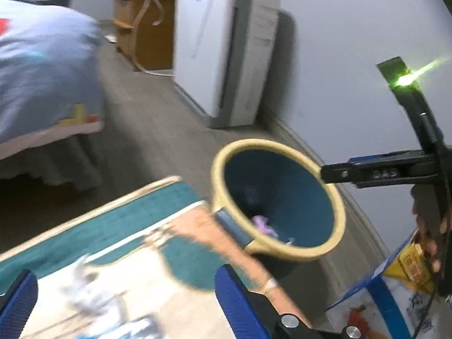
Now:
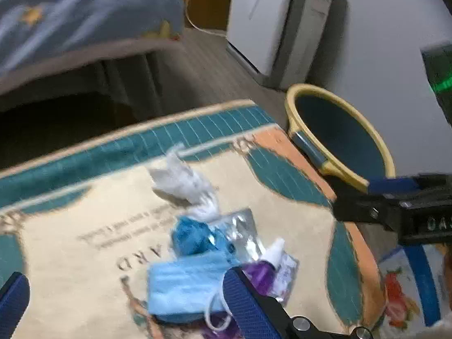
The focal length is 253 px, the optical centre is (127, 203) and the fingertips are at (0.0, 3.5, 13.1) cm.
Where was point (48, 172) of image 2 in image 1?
out of view
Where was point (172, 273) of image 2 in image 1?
out of view
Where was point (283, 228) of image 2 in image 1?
[193, 326]
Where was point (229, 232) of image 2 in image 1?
out of view
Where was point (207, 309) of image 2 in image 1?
out of view
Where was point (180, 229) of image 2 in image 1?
out of view
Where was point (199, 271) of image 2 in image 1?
out of view
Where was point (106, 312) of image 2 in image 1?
out of view
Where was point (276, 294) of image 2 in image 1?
out of view
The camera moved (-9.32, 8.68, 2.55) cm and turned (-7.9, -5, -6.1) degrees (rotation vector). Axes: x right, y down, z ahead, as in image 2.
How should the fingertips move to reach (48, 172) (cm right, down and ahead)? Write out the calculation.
Same point in image 1: out of view, so can't triangulate
Depth by eye ≈ 29.4 cm
Right of the camera ≈ -9.6 cm
Down from the camera ≈ -3.8 cm
From the fingertips = (right, down, depth) - fingertips = (-9.6, -3.8, 29.4) - (0.0, 3.5, 13.1) = (-9.6, -7.3, 16.3) cm
If I closed now, would that point be between the fingertips? no
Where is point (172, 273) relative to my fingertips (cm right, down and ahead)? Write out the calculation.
Same point in image 1: out of view, so can't triangulate
Depth by eye ≈ 20.7 cm
Right of the camera ≈ 3.9 cm
Down from the camera ≈ 5.9 cm
From the fingertips = (right, down, depth) - fingertips = (3.9, 5.9, 20.7) - (0.0, 3.5, 13.1) = (3.9, 2.4, 7.6) cm
If I closed now, would that point be between the fingertips? no
